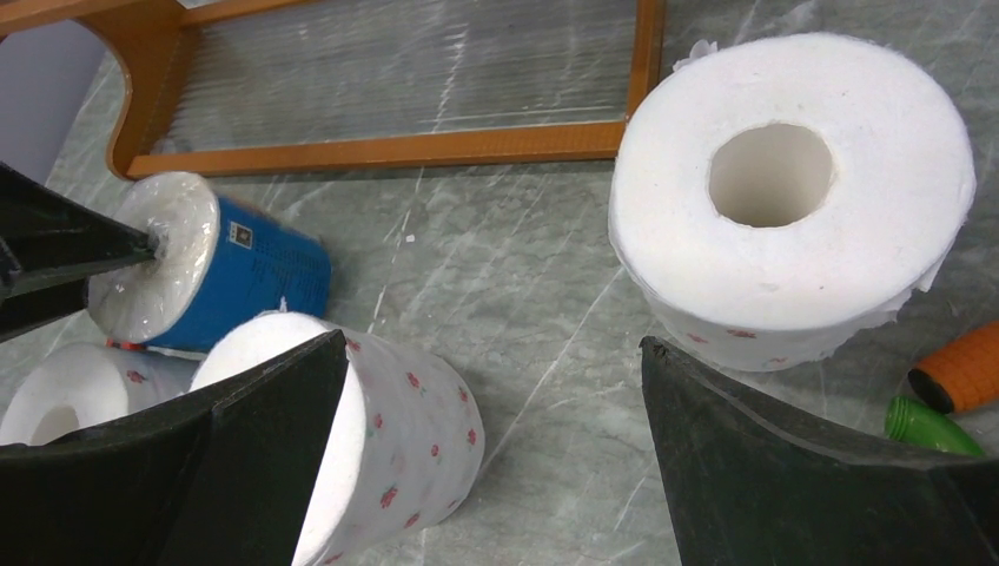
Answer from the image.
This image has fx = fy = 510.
side-to-side offset of the green fitting from fingertips
Tell me briefly.
Answer: My estimate is 181 mm to the right.
How far forward, along the gripper's axis, is the green fitting from the tips of the jaws? Tell me briefly.
Answer: Something like 11 mm.
